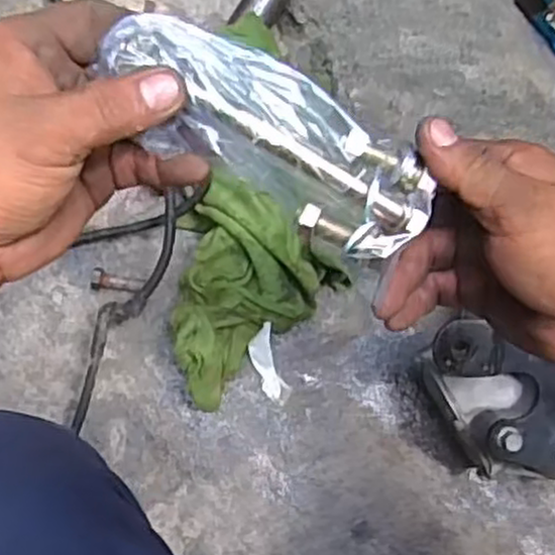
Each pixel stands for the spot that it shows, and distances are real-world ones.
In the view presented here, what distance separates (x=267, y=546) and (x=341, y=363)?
170mm

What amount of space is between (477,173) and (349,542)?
413 mm

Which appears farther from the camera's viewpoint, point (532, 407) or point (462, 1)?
point (462, 1)

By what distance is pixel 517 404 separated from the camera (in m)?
0.567

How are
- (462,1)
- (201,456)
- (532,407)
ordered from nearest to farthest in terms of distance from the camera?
(532,407) → (201,456) → (462,1)

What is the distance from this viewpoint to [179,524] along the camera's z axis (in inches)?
24.77

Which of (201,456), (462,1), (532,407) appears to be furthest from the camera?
(462,1)

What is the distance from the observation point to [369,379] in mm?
659

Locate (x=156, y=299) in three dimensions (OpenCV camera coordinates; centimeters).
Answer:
(-10.4, 2.1, 66.0)

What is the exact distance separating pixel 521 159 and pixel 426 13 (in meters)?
0.413

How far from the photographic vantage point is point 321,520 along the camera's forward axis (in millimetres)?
634

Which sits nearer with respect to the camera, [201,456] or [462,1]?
[201,456]

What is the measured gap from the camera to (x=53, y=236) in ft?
1.108

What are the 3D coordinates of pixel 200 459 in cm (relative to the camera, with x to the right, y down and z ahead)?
(-6.6, 15.7, 63.7)

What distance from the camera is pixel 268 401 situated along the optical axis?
648 millimetres

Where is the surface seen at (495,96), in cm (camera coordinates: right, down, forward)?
(20.3, -16.5, 70.4)

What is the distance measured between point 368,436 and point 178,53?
422 millimetres

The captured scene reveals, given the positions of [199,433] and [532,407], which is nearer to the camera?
[532,407]

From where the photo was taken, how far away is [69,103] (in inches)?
11.59

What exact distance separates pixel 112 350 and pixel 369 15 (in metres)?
0.379

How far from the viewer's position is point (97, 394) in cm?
64.2

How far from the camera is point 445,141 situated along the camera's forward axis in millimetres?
330

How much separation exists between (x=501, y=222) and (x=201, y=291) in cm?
32.1
